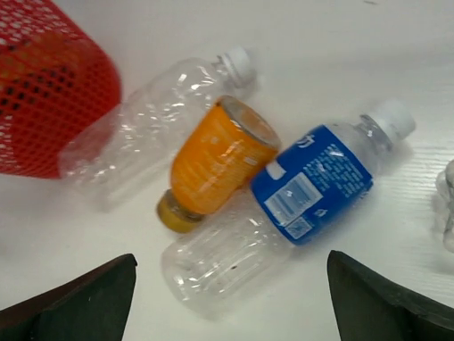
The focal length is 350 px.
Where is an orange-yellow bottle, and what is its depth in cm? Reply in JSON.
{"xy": [233, 143], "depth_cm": 25.9}
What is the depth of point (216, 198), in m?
0.28
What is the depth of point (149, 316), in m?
0.34
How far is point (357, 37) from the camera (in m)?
0.30
